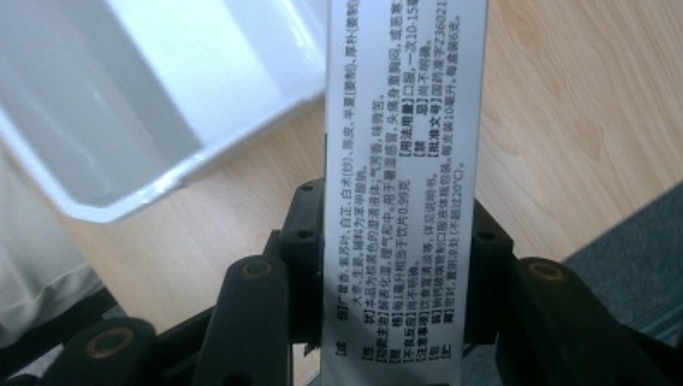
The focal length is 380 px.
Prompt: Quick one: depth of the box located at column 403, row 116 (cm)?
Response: That's 6.9 cm.

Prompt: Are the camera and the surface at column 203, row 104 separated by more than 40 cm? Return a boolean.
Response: False

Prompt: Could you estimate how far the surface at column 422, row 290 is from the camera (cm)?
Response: Looks like 7.4 cm.

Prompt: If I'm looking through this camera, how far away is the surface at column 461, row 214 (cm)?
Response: Roughly 7.2 cm from the viewpoint.

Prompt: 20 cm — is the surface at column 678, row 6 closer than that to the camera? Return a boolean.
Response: False

